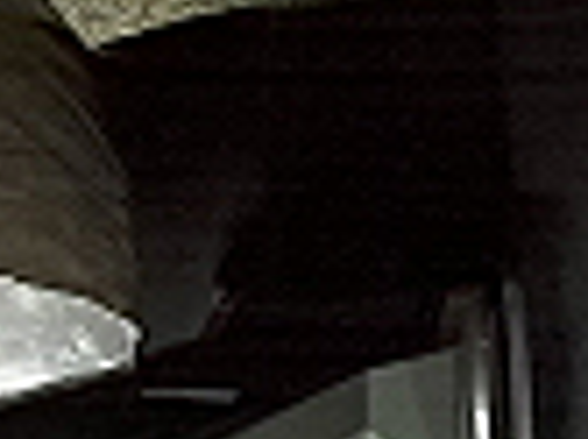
### The surface at [492, 102] closer than 30 in to the lens? Return JSON.
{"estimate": true}

### Depth to the surface at [513, 272], please. I need it in inches. Return JSON.
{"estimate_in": 15.1}

### How far from the camera would you say the surface at [123, 46] is in inches? Return JSON.
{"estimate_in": 23.6}

### Which is nearest the camera out of the surface at [343, 215] and the surface at [17, 95]? Return JSON.
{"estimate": "surface at [17, 95]"}

